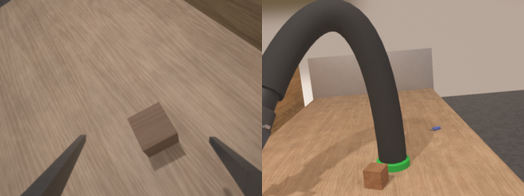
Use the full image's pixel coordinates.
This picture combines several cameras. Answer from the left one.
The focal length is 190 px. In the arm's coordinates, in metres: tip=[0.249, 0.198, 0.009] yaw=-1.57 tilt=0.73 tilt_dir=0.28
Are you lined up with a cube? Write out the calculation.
Cube: at (153, 129)
Going straight down, the gripper lands at: (161, 157)
Error right in the picture ~ -0.002 m
Error up in the picture ~ 0.020 m
Picture right, in the arm's axes = (cos(yaw), sin(yaw)) = (cos(-1.57), sin(-1.57)) = (0.001, -1.000)
Picture up, in the arm's axes = (-sin(yaw), cos(yaw)) = (1.000, 0.001)
Move = error right * picture right + error up * picture up = -0.002 * (0.001, -1.000) + 0.020 * (1.000, 0.001) = (0.020, 0.002) m
Goal = tip + move = (0.249, 0.198) + (0.020, 0.002) = (0.269, 0.200) m
Length of the move = sqrt(0.020**2 + 0.002**2) = 0.02010 m
Lined up (within 0.02 m)? 0.02010 >= 0.02, so no
